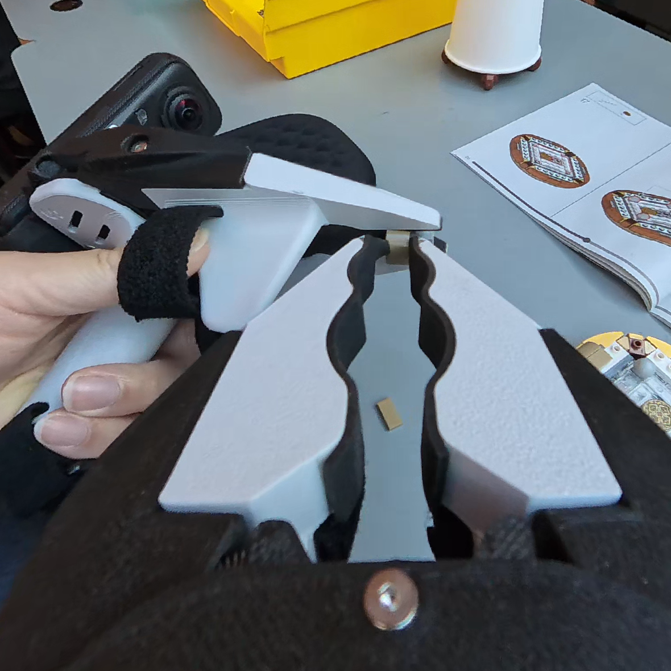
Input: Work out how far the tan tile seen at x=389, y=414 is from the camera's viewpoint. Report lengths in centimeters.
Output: 25
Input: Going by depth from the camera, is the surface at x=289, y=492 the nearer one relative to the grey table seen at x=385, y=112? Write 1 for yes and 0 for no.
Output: 1
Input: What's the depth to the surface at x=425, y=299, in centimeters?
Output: 10
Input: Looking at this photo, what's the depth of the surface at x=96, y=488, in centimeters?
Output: 7
